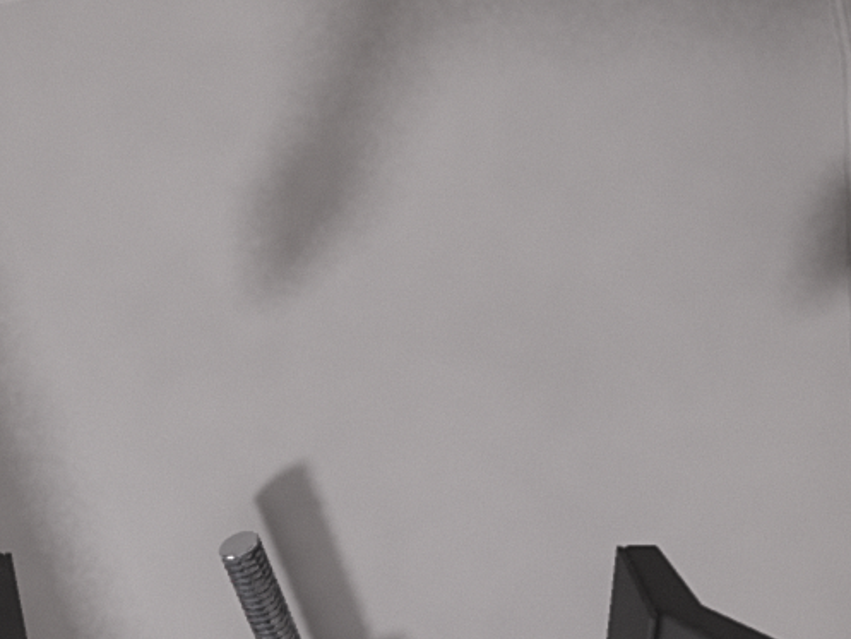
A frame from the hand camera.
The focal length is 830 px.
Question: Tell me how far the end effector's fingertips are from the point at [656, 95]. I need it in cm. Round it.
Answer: Measured at the fingertips, my distance to the point at [656, 95] is 12 cm.

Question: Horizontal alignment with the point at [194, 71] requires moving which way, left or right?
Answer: To center on the point at [194, 71], the arm must translate left.

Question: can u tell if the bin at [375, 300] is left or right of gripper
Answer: In this image, the bin sits on the gripper's right.

